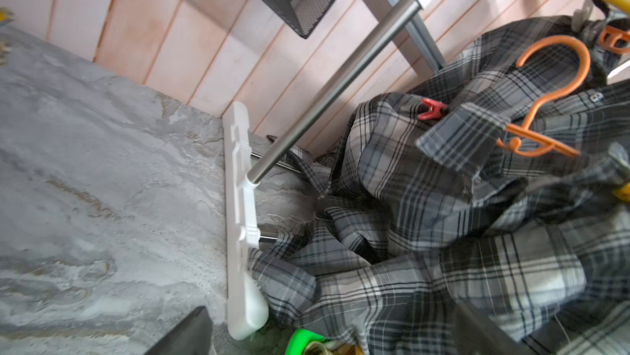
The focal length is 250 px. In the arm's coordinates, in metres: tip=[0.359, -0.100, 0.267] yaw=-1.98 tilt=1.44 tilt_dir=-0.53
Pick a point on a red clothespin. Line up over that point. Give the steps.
Red clothespin: pixel (431, 109)
Spot straight below the gripper: below the image
Error right in the image ~ 0.131 m
Error up in the image ~ 0.279 m
Image right, in the arm's axes = (cos(yaw), sin(yaw)) = (cos(-1.98), sin(-1.98)) = (-0.398, -0.917)
Image up, in the arm's axes = (-sin(yaw), cos(yaw)) = (0.917, -0.398)
Move = error right * image right + error up * image up = 0.131 * (-0.398, -0.917) + 0.279 * (0.917, -0.398) = (0.204, -0.231) m
New position = tip + move = (0.359, -0.100) + (0.204, -0.231) = (0.563, -0.331) m
Length of the move = sqrt(0.204**2 + (-0.231)**2) = 0.308 m
Lined up already (within 0.02 m)? 0.308 >= 0.02, so no
